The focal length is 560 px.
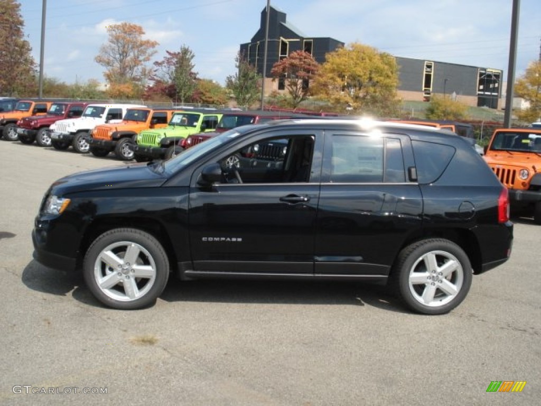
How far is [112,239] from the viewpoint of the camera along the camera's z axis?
4836mm

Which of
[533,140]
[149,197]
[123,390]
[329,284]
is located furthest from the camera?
[533,140]

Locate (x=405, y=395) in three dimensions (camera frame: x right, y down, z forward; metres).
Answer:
(0.88, 1.25, 3.63)

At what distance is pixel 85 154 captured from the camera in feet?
68.2

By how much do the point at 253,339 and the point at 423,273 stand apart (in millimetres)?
1754

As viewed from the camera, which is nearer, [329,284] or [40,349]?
[40,349]

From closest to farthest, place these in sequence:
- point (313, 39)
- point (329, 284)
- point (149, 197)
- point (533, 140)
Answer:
point (149, 197) < point (329, 284) < point (533, 140) < point (313, 39)

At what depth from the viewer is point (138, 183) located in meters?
4.92

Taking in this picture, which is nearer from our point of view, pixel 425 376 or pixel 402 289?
pixel 425 376

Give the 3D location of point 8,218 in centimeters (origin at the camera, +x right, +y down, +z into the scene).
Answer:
(-396, 23, 841)

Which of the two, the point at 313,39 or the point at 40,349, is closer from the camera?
the point at 40,349

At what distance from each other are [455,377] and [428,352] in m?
0.42

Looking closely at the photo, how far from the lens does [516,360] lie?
4234mm

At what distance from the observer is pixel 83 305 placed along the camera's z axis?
16.3ft

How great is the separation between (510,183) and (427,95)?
216ft

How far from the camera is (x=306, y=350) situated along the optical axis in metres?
4.25

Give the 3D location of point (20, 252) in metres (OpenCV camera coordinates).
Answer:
(-2.93, 0.59, 6.54)

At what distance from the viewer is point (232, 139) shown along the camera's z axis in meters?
5.09

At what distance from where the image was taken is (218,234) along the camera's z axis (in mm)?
4879

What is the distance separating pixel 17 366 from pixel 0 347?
370mm

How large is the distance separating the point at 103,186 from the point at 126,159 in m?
14.5

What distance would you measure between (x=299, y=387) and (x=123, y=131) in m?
16.4

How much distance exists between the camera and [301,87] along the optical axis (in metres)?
43.8
